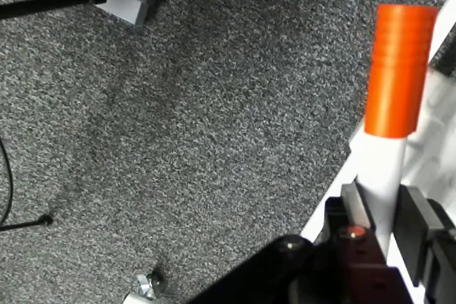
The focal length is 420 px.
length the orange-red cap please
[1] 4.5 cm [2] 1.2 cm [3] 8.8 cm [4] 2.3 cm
1
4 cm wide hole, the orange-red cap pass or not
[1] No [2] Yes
2
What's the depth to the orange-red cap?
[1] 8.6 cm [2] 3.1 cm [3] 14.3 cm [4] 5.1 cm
3
